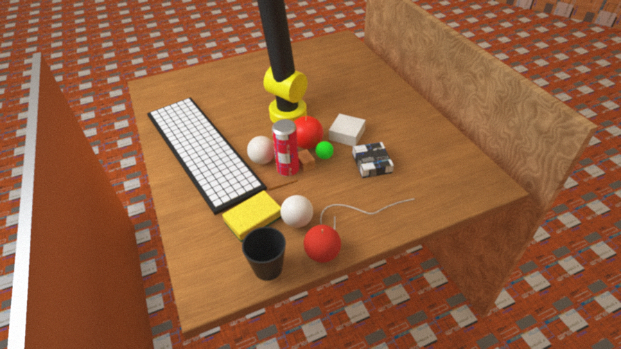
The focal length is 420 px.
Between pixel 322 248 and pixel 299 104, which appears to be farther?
pixel 299 104

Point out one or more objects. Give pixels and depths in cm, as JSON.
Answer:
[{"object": "ball", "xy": [324, 150], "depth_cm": 98.5}, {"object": "can", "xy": [285, 147], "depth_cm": 90.7}, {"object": "keyboard", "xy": [206, 156], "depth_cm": 101.1}, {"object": "box", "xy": [372, 160], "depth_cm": 96.9}]

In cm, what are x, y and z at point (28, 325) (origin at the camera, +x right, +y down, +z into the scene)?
(-40.5, 21.7, 59.9)

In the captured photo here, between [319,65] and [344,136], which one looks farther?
[319,65]

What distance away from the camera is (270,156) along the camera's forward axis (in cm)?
98.0

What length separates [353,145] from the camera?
1044 mm

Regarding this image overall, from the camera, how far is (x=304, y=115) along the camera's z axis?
1112mm

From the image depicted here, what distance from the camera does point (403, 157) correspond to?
1.012m

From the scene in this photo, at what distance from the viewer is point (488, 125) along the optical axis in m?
1.074

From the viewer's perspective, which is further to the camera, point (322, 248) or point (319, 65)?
point (319, 65)

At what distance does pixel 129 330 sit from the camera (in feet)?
3.670

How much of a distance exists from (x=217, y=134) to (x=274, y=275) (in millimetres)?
446

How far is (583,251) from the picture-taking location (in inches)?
61.31

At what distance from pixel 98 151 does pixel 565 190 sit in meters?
2.144

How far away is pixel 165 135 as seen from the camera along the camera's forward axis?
42.35 inches

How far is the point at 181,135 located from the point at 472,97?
766 millimetres

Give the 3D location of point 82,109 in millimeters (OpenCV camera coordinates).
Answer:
(-1247, -355, 2283)

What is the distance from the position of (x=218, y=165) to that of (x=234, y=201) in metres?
0.123
